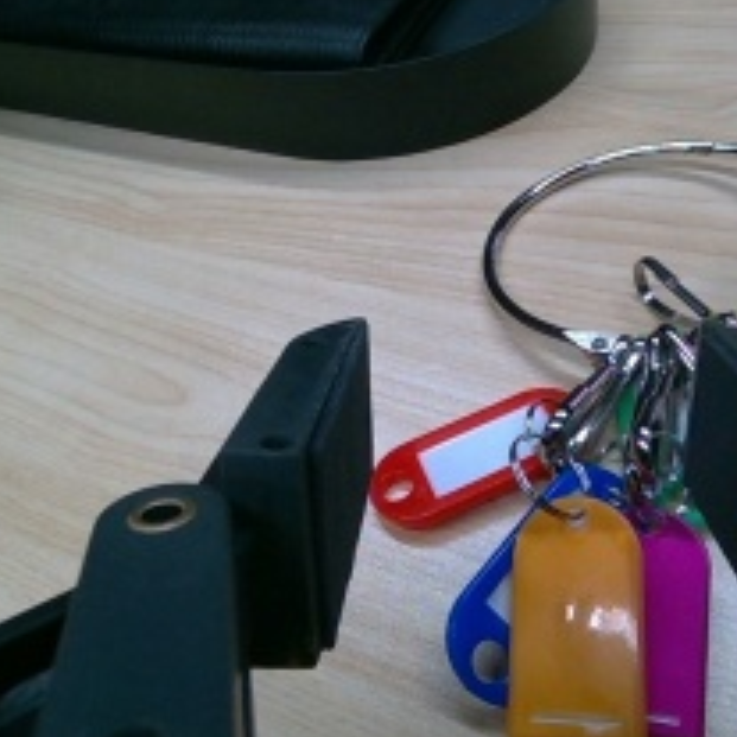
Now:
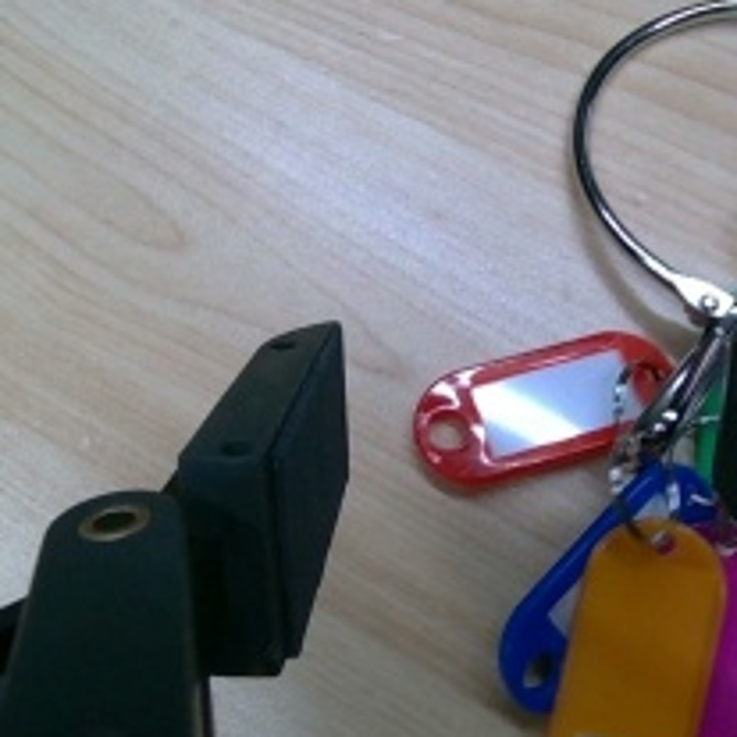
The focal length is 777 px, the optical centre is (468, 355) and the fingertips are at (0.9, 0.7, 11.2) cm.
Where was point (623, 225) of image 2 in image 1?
[532, 315]
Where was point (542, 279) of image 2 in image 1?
[469, 368]
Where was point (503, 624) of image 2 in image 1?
[446, 622]
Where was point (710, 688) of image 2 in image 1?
[649, 648]
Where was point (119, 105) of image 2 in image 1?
[141, 319]
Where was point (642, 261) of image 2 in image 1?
[546, 332]
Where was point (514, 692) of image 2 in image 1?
[470, 688]
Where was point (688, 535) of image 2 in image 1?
[598, 505]
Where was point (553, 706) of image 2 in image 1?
[508, 693]
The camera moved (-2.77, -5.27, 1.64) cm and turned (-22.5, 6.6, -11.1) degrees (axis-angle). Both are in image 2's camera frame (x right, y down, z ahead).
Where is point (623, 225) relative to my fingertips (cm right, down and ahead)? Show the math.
Match in image 1: (532, 315)
Lens distortion: small
Corrected for the turn = (532, 315) rotated by (22.5, -6.6, 11.1) degrees = (483, -6)
Shift in y = -6 - 225 = -231 px
Pixels from centre = -6 - 355 = -361 px
Depth = (focal length * move down - pixels from centre * move ahead) / shift = (777 * (-5.27) - (-361) * 1.64) / (-231) = (-4094.79 - (-592.04)) / (-231) = -3502.75 / (-231) = 15.2 cm
Right of the camera = (x - centre x) * depth / focal length = (623 - 468) * 15.2 / 777 = 3.0 cm
Down from the camera = (y - centre y) * depth / focal length = (225 - 355) * 15.2 / 777 = -2.5 cm
From the fingertips = (right, down, depth) - fingertips = (3.0, -2.5, 15.2) - (0.9, 0.7, 11.2) = (2.1, -3.2, 4.0) cm
Between the fingers? no
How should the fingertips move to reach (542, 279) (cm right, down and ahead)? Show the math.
Match in image 1: (469, 368)
Lens distortion: small
Corrected for the turn = (469, 368) rotated by (22.5, -6.6, 11.1) degrees = (404, 40)
Shift in y = 40 - 279 = -239 px
Pixels from centre = 40 - 355 = -315 px
Depth = (focal length * move down - pixels from centre * move ahead) / shift = (777 * (-5.27) - (-315) * 1.64) / (-239) = (-4094.79 - (-516.6)) / (-239) = -3578.19 / (-239) = 15.0 cm
Right of the camera = (x - centre x) * depth / focal length = (542 - 468) * 15.0 / 777 = 1.4 cm
Down from the camera = (y - centre y) * depth / focal length = (279 - 355) * 15.0 / 777 = -1.5 cm
From the fingertips = (right, down, depth) - fingertips = (1.4, -1.5, 15.0) - (0.9, 0.7, 11.2) = (0.5, -2.2, 3.8) cm
Between the fingers? no
